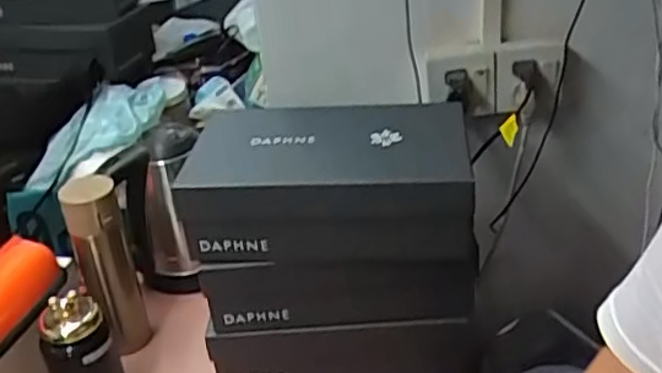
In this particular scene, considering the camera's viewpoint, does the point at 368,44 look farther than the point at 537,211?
Yes

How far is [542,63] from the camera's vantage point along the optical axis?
883 millimetres

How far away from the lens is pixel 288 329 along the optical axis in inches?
31.36

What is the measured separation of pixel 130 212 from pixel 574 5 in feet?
2.201

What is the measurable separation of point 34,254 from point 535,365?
0.714 m

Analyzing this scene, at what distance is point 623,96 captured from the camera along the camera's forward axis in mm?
935

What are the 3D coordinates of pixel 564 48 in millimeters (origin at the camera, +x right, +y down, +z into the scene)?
(289, -171, 876)

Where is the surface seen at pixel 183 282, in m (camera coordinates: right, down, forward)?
(-0.211, 0.137, 1.010)

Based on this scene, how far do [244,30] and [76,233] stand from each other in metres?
0.625

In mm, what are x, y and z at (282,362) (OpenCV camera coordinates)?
(-56, 204, 822)

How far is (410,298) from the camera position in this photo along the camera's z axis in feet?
2.521

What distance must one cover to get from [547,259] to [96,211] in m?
0.593

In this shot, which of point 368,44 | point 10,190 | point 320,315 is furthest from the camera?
point 368,44

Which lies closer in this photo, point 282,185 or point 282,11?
point 282,185

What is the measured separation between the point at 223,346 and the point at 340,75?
0.496m

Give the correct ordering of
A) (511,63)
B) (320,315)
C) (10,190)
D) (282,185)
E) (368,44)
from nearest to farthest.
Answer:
(282,185), (320,315), (511,63), (10,190), (368,44)

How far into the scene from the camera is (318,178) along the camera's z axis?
2.315 ft

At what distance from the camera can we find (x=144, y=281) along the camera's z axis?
1.012 meters

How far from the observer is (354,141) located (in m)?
0.758

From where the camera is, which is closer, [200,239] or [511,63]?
[200,239]

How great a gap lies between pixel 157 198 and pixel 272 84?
0.240 m

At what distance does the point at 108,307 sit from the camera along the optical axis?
34.93 inches

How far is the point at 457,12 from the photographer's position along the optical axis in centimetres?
90.1
